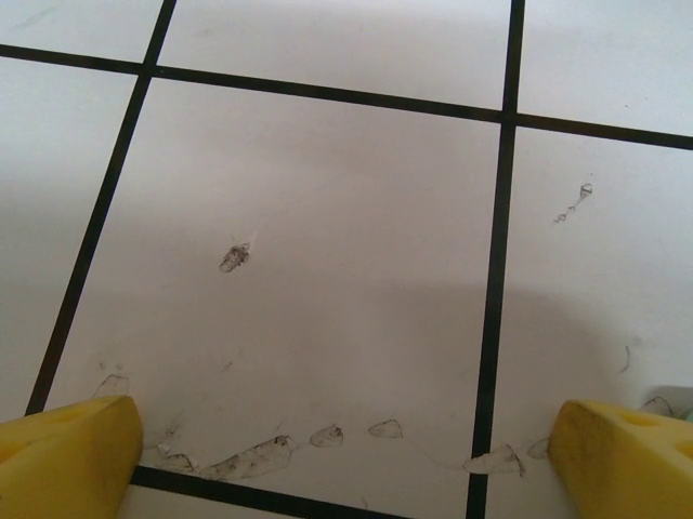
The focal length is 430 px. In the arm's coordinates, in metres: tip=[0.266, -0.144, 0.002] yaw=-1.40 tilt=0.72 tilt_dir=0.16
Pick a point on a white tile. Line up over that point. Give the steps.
White tile: pixel (425, 49)
Where the gripper would land: (350, 417)
Error right in the picture ≈ 0.022 m
Error up in the picture ≈ 0.097 m
Picture right, in the arm's axes = (cos(yaw), sin(yaw)) = (cos(-1.40), sin(-1.40)) = (0.170, -0.985)
Picture up, in the arm's axes = (-sin(yaw), cos(yaw)) = (0.985, 0.170)
Move = error right × picture right + error up × picture up = 0.022 × (0.170, -0.985) + 0.097 × (0.985, 0.170) = (0.099, -0.005) m
Goal = tip + move = (0.266, -0.144) + (0.099, -0.005) = (0.365, -0.149) m
Distance to move = √(0.099² + (-0.005)²) = 0.099 m
Already lined up (within 0.02 m)? 0.099 ≥ 0.02, so no
